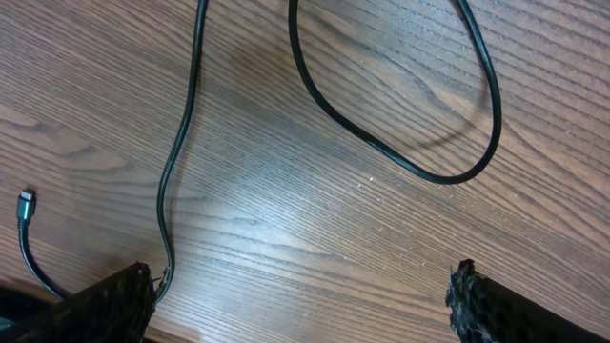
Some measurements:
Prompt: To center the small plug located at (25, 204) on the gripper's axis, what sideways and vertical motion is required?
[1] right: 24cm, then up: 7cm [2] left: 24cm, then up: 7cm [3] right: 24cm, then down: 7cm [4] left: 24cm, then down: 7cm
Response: [4]

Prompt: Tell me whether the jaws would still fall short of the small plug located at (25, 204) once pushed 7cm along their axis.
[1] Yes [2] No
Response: [1]

